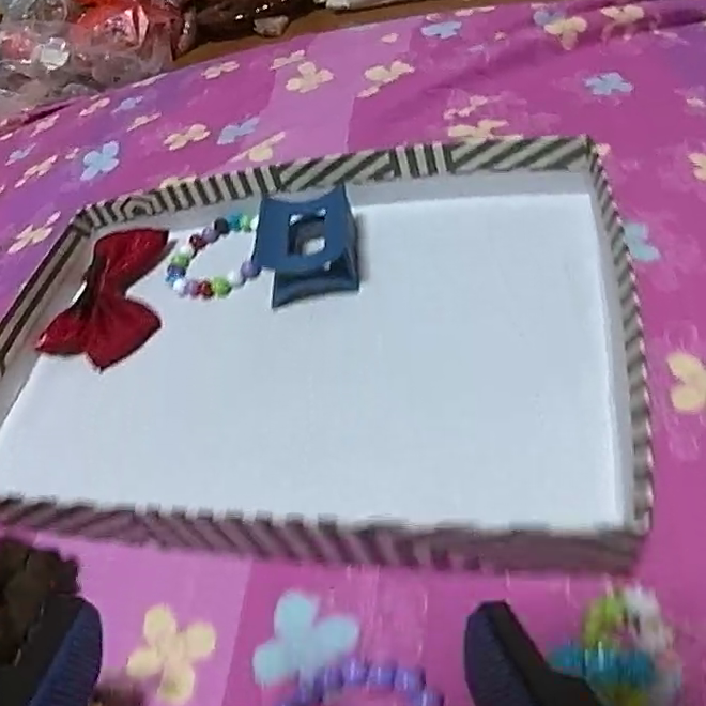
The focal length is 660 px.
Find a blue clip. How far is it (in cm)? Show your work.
Location: (320, 221)
Endpoints: (252, 255), (355, 239)
Size in the image = √((355 − 252)² + (255 − 239)²) = 104 px
Actual size ≈ 5.2 cm
Depth = focal length × actual size / size in the image = 660 × 5.2 / 104 = 33.0 cm
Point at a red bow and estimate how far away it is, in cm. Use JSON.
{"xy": [101, 328], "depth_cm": 35.2}
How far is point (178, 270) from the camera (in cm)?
37.2
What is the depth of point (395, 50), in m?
0.502
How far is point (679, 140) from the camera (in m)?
0.317
